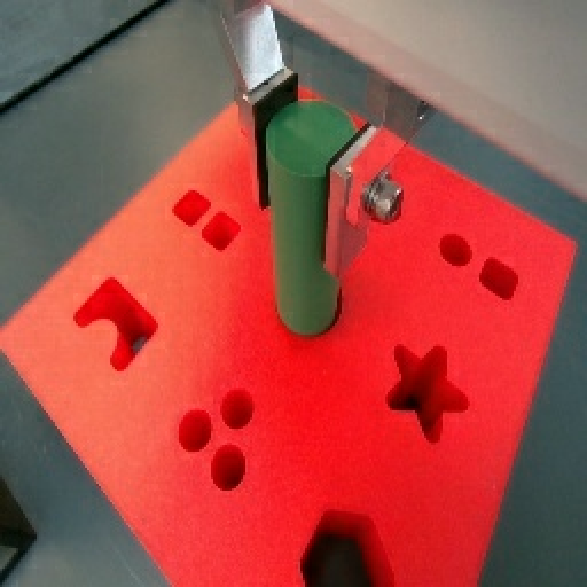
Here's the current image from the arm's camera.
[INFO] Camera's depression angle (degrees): 56°
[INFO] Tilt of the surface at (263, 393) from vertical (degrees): 90°
